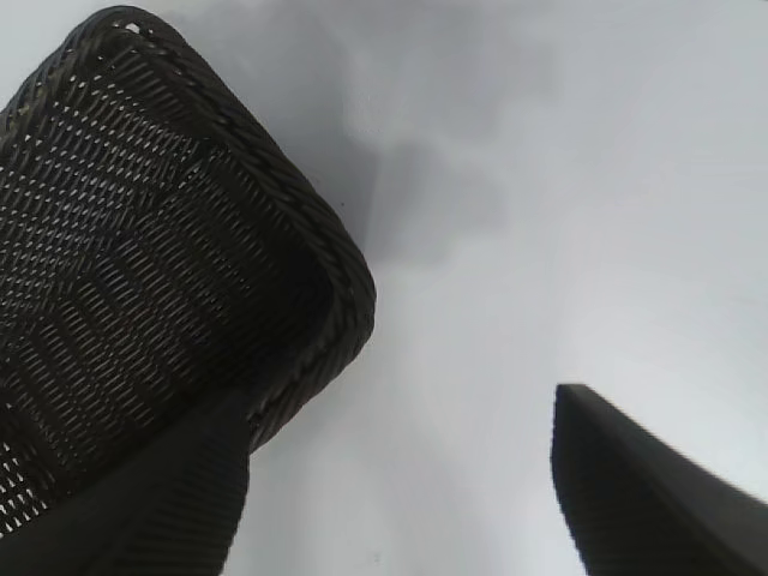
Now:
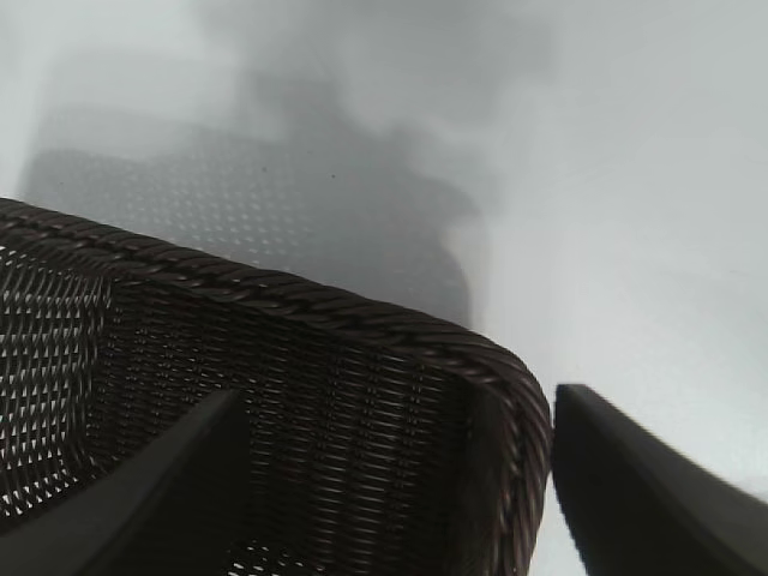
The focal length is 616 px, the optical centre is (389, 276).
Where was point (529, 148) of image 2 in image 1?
[520, 181]
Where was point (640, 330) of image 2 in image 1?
[632, 362]
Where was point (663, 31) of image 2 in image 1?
[649, 67]
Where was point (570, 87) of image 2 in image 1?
[559, 121]
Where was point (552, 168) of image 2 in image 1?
[542, 201]
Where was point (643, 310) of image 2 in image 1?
[635, 341]
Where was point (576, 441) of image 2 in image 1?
on the gripper
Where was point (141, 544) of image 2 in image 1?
on the gripper
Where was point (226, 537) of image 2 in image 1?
on the gripper
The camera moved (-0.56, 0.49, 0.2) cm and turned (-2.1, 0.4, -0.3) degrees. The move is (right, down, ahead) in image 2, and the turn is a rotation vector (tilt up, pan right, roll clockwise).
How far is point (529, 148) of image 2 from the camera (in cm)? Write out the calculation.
In image 1: (520, 181)
Lens distortion: small
With the camera's turn undone = (520, 181) rotated by (2.1, -0.4, 0.3) degrees = (517, 159)
Disparity in x = 517 − 529 = -12 px
Pixels from centre = 517 − 389 = 128 px
Depth = (focal length × move right − pixels from centre × move ahead) ÷ disparity = (616 × (-0.56) − 128 × 0.2) ÷ (-12) = (-344.96 − 25.6) ÷ (-12) = -370.56 ÷ (-12) = 30.9 cm
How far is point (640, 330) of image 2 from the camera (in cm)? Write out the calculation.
In image 1: (632, 362)
Lens distortion: small
With the camera's turn undone = (632, 362) rotated by (2.1, -0.4, 0.3) degrees = (626, 340)
Disparity in x = 626 − 640 = -14 px
Pixels from centre = 626 − 389 = 237 px
Depth = (focal length × move right − pixels from centre × move ahead) ÷ disparity = (616 × (-0.56) − 237 × 0.2) ÷ (-14) = (-344.96 − 47.4) ÷ (-14) = -392.36 ÷ (-14) = 28.0 cm
